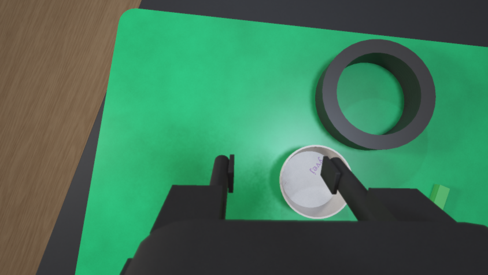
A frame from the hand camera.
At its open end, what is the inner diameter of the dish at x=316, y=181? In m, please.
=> 0.06 m
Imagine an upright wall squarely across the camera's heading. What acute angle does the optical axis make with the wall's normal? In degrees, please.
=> 85 degrees
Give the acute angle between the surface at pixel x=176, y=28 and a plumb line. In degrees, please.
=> 90 degrees
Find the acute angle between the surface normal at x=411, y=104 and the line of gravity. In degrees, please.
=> 90 degrees
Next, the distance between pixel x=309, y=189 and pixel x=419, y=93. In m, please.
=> 0.13 m
